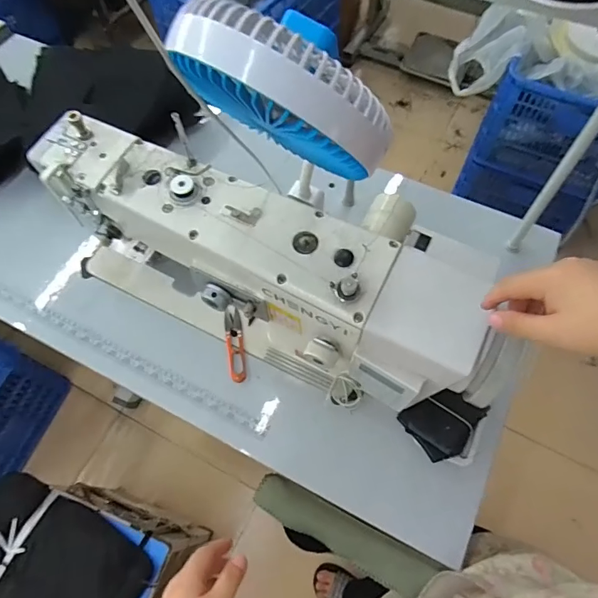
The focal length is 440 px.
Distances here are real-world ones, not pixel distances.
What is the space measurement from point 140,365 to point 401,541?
0.428m

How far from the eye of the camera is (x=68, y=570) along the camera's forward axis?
2.521ft

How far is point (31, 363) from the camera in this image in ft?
4.002

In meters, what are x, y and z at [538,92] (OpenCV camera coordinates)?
(0.613, -0.528, 1.115)

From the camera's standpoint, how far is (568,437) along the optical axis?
59.87 inches

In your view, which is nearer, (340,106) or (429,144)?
(340,106)

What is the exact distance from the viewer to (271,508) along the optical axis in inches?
22.71

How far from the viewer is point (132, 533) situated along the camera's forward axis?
0.809m

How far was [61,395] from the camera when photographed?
1.337m

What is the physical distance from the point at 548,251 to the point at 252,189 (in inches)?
20.50

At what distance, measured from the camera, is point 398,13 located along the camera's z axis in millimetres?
1996

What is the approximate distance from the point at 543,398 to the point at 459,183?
0.830m

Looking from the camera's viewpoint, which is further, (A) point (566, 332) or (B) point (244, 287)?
(B) point (244, 287)

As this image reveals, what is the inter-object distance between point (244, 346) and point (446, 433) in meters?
0.304

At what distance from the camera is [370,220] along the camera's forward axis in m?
0.548

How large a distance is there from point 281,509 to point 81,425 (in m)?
0.977

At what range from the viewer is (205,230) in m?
0.470

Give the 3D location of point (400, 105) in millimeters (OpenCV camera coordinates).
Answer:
(431, -824, 1860)

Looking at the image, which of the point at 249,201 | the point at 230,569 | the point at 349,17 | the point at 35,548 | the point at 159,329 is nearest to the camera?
the point at 230,569

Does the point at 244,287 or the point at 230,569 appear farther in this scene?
the point at 244,287

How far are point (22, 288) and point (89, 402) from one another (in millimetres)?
735

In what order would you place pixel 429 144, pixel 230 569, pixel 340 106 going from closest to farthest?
pixel 340 106 → pixel 230 569 → pixel 429 144

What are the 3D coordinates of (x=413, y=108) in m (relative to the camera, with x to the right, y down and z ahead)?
(0.490, -0.817, 1.868)
